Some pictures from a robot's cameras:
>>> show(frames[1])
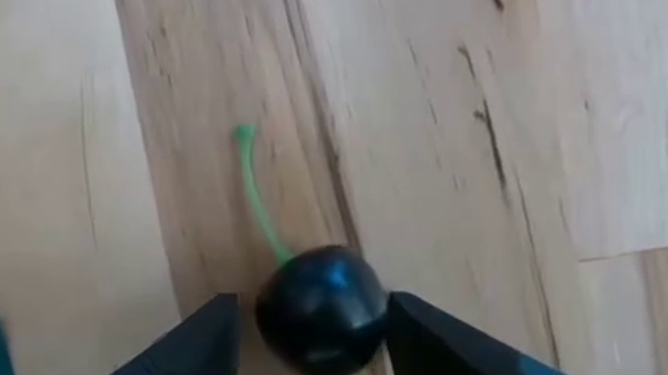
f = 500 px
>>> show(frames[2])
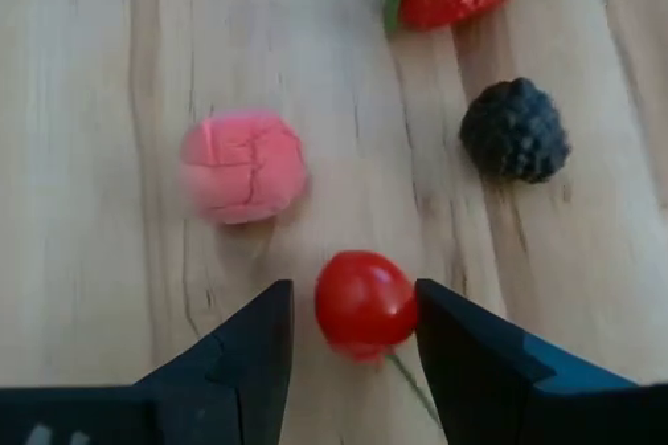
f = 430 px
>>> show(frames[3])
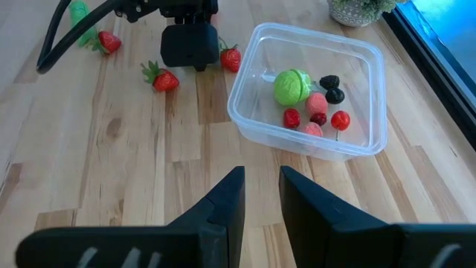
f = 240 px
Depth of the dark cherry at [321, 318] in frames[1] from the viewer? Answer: Its depth is about 0.093 m.
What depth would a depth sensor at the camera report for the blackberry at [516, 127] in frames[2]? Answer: It's about 0.102 m away.
